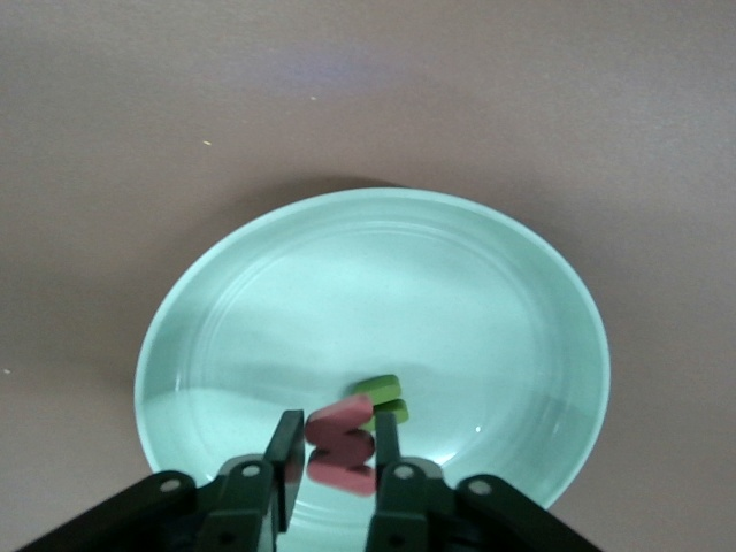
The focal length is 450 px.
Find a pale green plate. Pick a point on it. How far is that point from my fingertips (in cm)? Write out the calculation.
Where the fingertips would meet: pixel (341, 439), depth ≈ 16.4 cm
Pale green plate: pixel (343, 288), depth ≈ 18.7 cm
Ahead = object depth - fingertip depth = 18.7 - 16.4 = 2.3 cm
Right of the fingertips ≈ -0.1 cm
Down from the fingertips ≈ -5.5 cm
Distance = sqrt(ahead^2 + right^2 + down^2) = sqrt(2.3^2 + (-0.1)^2 + (-5.5)^2) = 6.0 cm
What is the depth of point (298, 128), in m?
0.169
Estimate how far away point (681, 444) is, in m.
0.241
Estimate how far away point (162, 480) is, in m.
0.111
